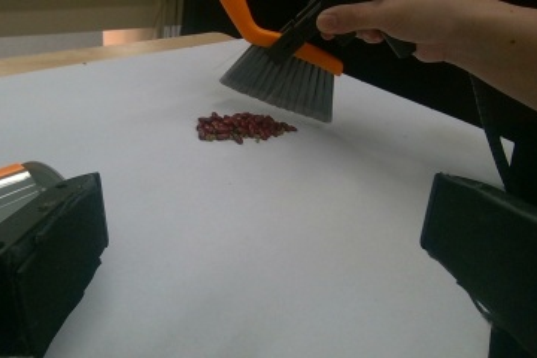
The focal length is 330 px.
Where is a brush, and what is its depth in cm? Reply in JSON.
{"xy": [284, 72], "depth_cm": 37.0}
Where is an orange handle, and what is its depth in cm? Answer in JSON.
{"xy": [258, 36], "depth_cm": 35.7}
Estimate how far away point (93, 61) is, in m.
0.442
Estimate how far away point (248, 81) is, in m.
0.377
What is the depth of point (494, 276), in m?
0.071
